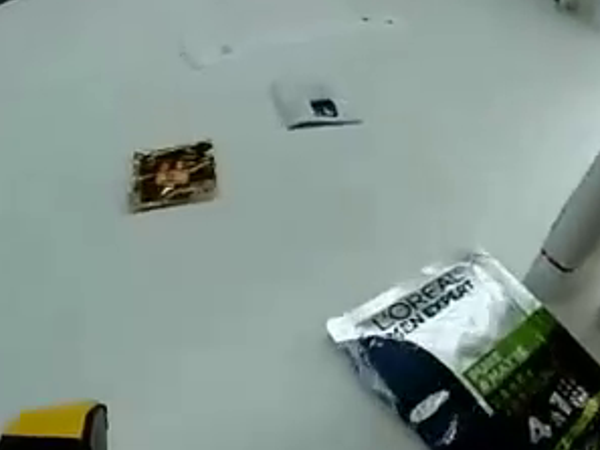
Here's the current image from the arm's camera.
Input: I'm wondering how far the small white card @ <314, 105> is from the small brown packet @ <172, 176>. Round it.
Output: about 0.14 m
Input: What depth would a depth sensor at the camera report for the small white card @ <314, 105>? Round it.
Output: about 0.37 m
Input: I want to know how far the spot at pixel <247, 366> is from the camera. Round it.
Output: about 0.21 m
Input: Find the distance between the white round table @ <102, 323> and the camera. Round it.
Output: about 0.22 m
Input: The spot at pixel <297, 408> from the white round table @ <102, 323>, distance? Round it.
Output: about 0.12 m
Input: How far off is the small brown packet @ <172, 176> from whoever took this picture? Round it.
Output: about 0.30 m
